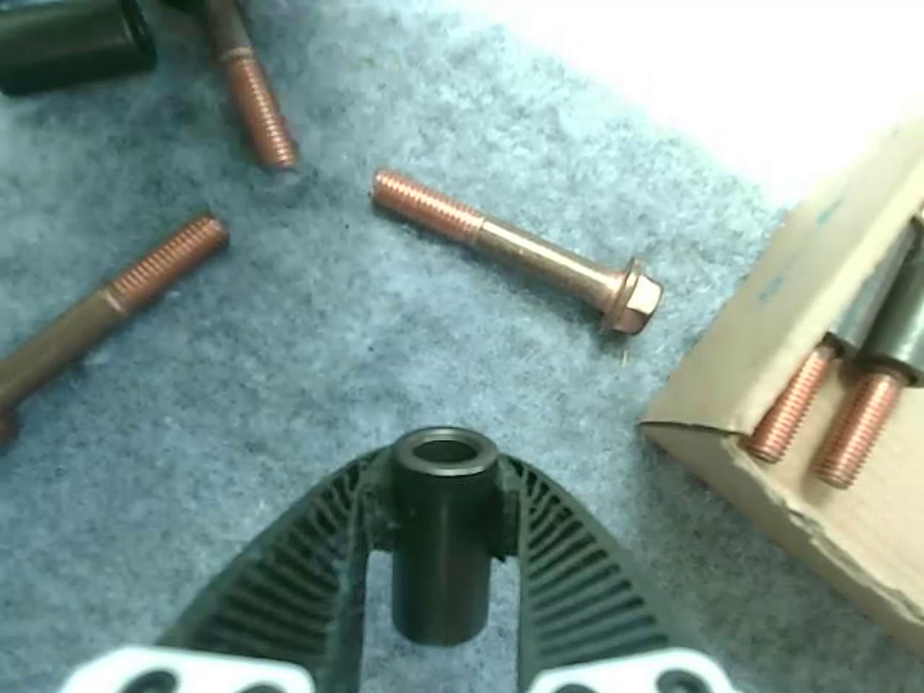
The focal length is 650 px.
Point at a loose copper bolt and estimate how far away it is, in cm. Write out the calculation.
Pixel: (513, 250)
Endpoints: (384, 169), (654, 312)
Apparent size = sqrt((654 - 384)^2 + (312 - 169)^2) = 306 px
Actual size ≈ 7.4 cm
Depth = focal length * actual size / apparent size = 650 * 7.4 / 306 = 15.7 cm
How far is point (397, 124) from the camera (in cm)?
16.5
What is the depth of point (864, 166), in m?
0.148
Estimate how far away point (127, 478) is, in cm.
15.1
